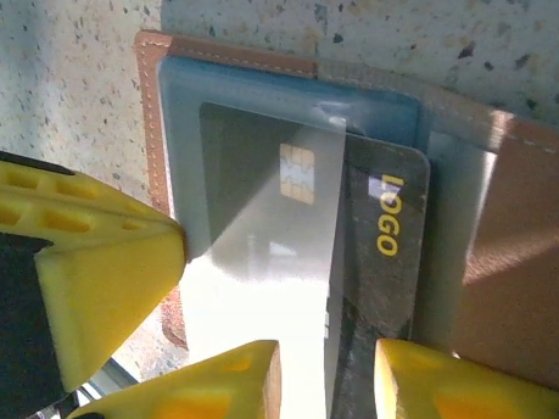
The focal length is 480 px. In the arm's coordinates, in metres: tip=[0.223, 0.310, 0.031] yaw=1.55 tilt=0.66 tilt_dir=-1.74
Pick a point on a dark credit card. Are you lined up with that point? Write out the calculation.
Dark credit card: at (385, 256)
Going straight down, the gripper lands at: (344, 347)
Gap right in the image ≈ 0.008 m
Gap up in the image ≈ 0.024 m
Image right, in the arm's axes = (cos(yaw), sin(yaw)) = (cos(1.55), sin(1.55)) = (0.021, 1.000)
Image up, in the arm's axes = (-sin(yaw), cos(yaw)) = (-1.000, 0.021)
Move = gap right · image right + gap up · image up = 0.008 · (0.021, 1.000) + 0.024 · (-1.000, 0.021) = (-0.024, 0.009) m
Target = tip + move = (0.223, 0.310) + (-0.024, 0.009) = (0.199, 0.319) m
Distance to move = √((-0.024)² + 0.009²) = 0.026 m
Lined up (within 0.02 m)? 0.026 ≥ 0.02, so no
